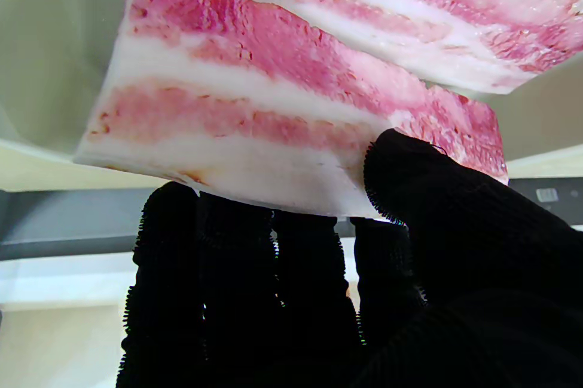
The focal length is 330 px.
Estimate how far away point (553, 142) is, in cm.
15.9
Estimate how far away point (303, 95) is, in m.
0.094
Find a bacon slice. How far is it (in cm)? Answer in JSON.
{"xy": [244, 108], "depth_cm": 8.7}
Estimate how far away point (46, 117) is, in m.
0.126
